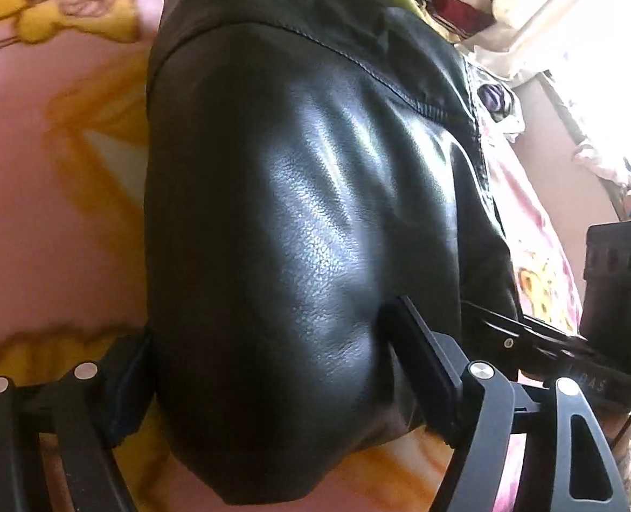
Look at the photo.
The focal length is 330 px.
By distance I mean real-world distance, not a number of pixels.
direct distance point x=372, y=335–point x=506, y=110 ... 172.8 cm
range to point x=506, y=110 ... 134.9 cm
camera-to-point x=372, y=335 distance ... 10.5 cm
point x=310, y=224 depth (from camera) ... 9.5 cm
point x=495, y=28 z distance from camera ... 132.5 cm
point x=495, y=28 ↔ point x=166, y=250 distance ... 204.5 cm
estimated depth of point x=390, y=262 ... 11.8 cm
